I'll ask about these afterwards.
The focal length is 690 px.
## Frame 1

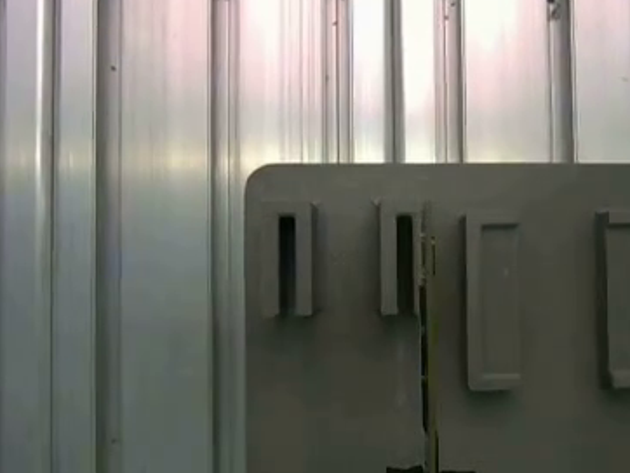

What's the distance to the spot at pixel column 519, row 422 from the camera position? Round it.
23 cm
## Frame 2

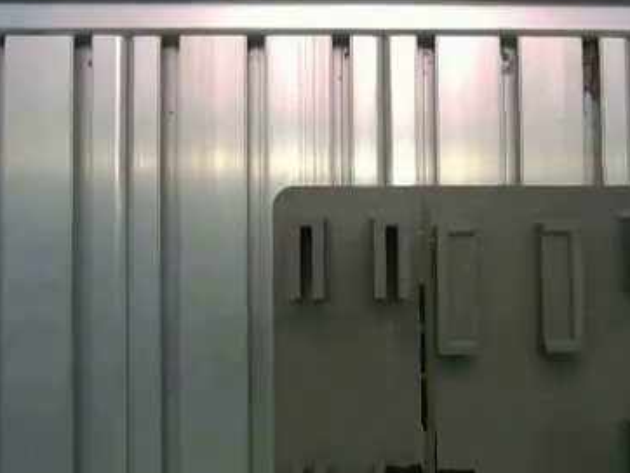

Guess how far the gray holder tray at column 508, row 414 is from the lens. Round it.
31 cm
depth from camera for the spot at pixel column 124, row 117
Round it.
33 cm
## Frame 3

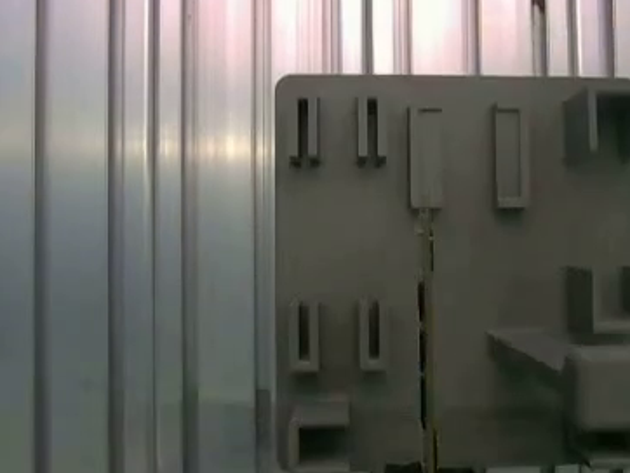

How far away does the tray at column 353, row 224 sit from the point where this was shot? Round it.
38 cm
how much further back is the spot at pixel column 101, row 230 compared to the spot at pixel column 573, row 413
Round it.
15 cm
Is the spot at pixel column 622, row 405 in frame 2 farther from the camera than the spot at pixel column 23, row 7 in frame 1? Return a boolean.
true
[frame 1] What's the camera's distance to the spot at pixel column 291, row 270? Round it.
22 cm
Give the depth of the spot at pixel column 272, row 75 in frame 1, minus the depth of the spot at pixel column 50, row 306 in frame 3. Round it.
-14 cm
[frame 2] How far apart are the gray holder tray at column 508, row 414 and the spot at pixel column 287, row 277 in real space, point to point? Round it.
12 cm
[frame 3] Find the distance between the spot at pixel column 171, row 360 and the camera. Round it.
39 cm
